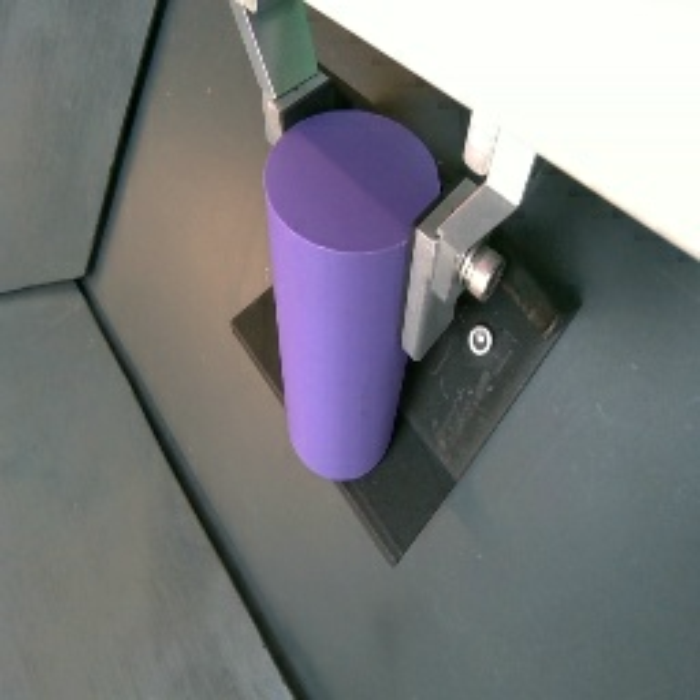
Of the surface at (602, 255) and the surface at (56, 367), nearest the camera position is the surface at (602, 255).
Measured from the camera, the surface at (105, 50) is twenty-nine centimetres away.
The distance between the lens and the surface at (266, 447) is twenty-six centimetres.
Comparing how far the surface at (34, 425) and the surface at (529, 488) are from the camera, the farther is the surface at (34, 425).
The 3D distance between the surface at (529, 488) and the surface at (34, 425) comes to thirty-four centimetres.
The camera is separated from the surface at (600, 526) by seventeen centimetres.
